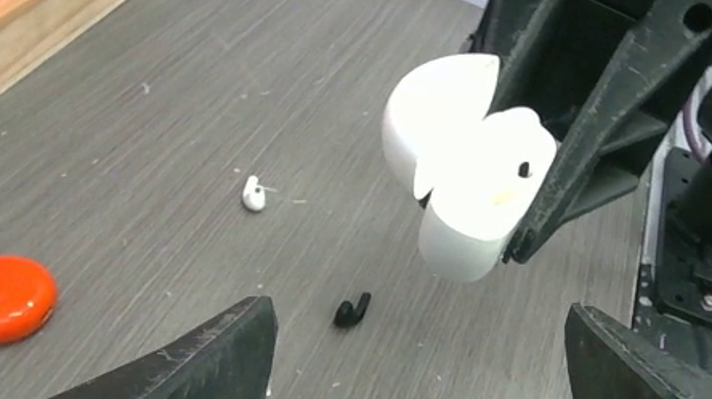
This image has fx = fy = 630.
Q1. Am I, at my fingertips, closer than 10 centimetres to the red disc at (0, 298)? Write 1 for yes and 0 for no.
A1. 0

